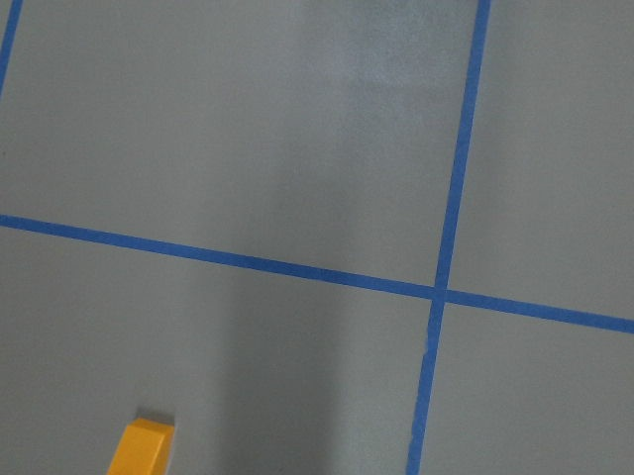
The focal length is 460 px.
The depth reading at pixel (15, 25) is 40.1cm.
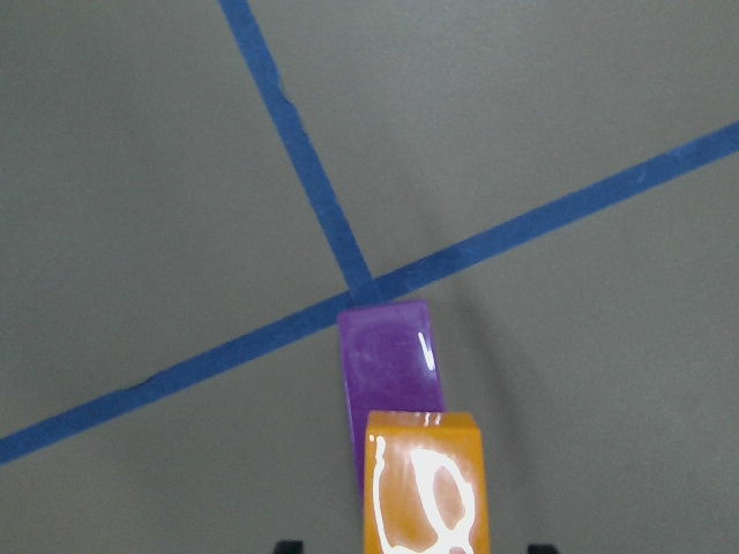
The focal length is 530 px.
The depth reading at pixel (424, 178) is 19.9cm.
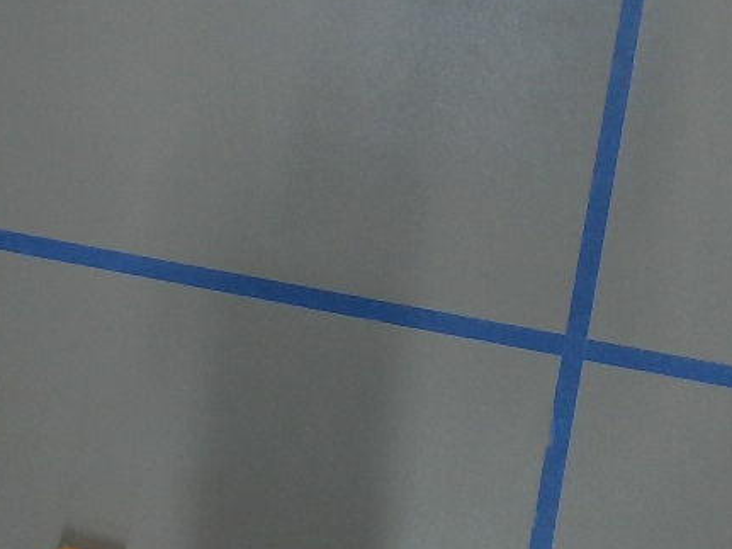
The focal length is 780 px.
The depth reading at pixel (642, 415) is 36.3cm.
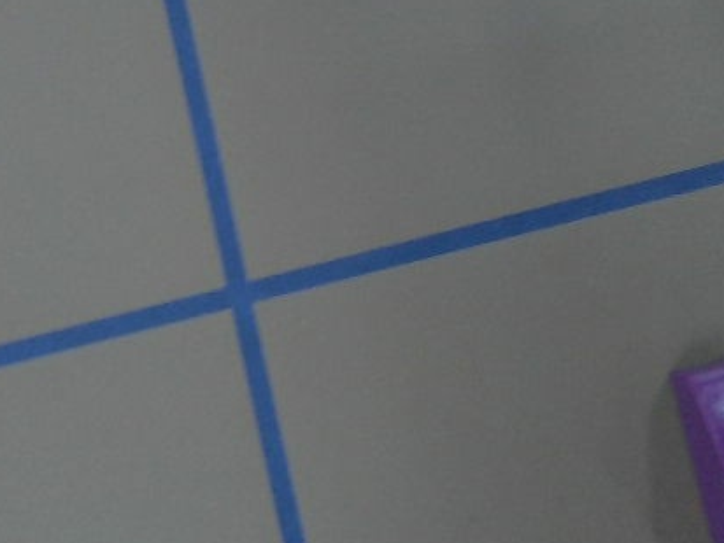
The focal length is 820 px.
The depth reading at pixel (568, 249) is 37.7cm.
